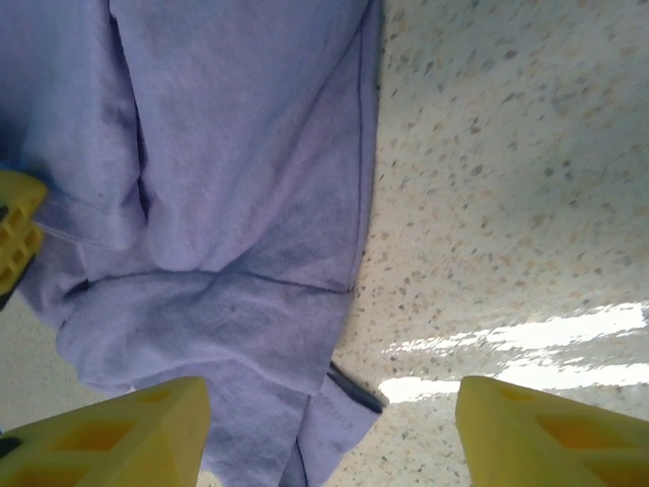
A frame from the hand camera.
Q: Tell me how far into the scene the spot at (38, 449) sits, measured from the camera. (Unit: cm)
A: 6.1 centimetres
Q: Q: distance between the spot at (106, 233) and the spot at (369, 434)? (Unit: cm)
A: 16.6 centimetres
Q: The spot at (200, 67) is how far from the spot at (278, 300)? (Unit: cm)
A: 9.7 centimetres
Q: Give me the direct distance from the spot at (38, 449) to the spot at (74, 350). (Unit: cm)
A: 22.0 centimetres
Q: Hey, which is nearer the camera, the spot at (106, 233) or the spot at (278, 300)?
A: the spot at (278, 300)
